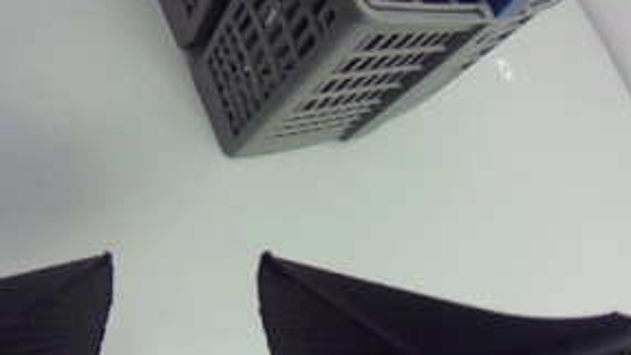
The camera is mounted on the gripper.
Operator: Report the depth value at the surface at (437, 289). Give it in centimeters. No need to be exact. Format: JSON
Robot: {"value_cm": 27}
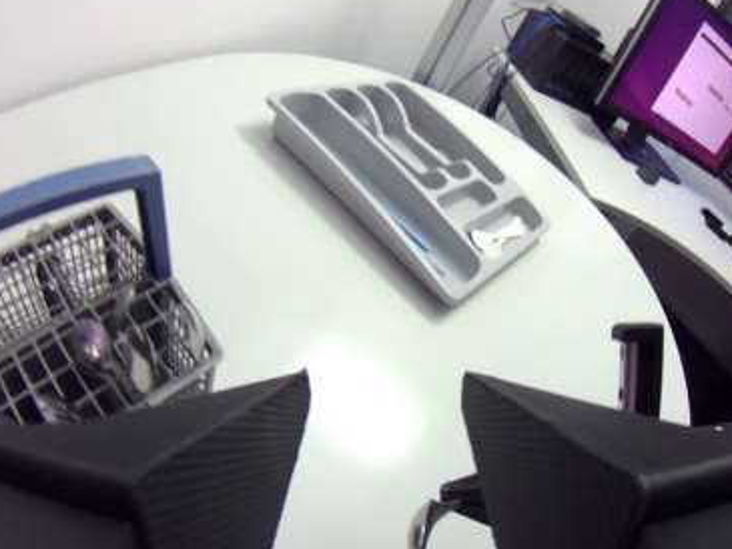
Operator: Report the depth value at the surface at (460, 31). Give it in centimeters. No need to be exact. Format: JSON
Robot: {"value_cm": 82}
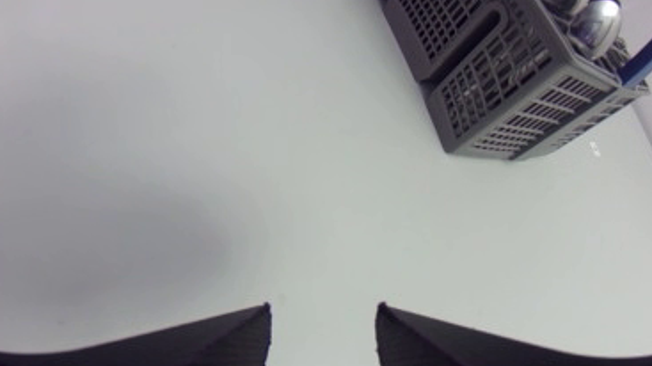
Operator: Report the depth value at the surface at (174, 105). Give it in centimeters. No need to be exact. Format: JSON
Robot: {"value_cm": 21}
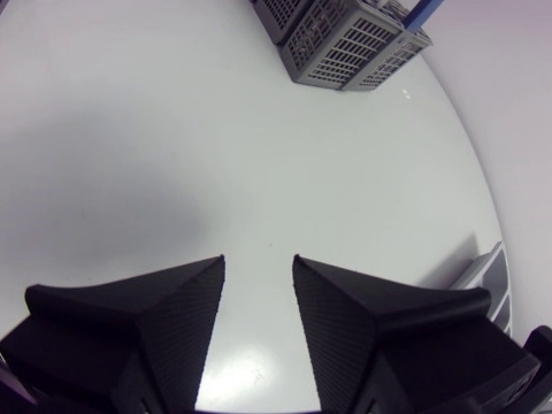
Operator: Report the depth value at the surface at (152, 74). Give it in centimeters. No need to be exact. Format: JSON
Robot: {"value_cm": 19}
